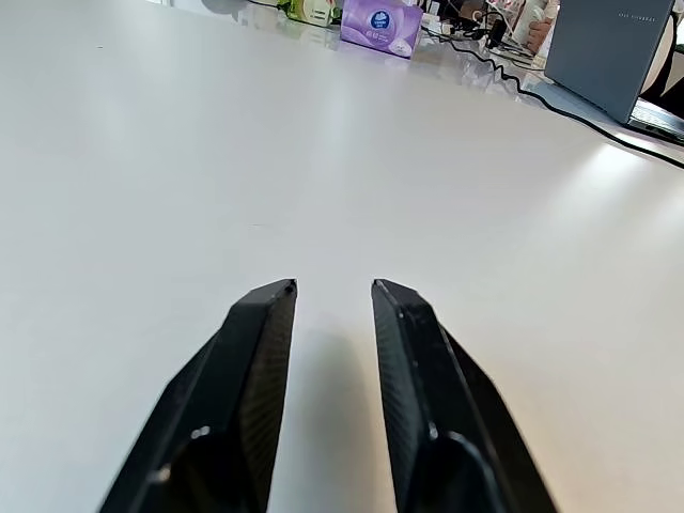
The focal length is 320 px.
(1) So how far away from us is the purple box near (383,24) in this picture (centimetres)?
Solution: approximately 49.2 centimeters
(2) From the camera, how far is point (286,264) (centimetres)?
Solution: approximately 13.5 centimeters
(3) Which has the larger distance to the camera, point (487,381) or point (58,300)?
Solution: point (58,300)
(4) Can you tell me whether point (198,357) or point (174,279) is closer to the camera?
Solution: point (198,357)
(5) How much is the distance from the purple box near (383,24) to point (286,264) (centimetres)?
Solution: approximately 52.4 centimeters
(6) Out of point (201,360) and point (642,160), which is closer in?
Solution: point (201,360)
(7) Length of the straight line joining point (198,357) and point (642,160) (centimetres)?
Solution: approximately 49.9 centimeters
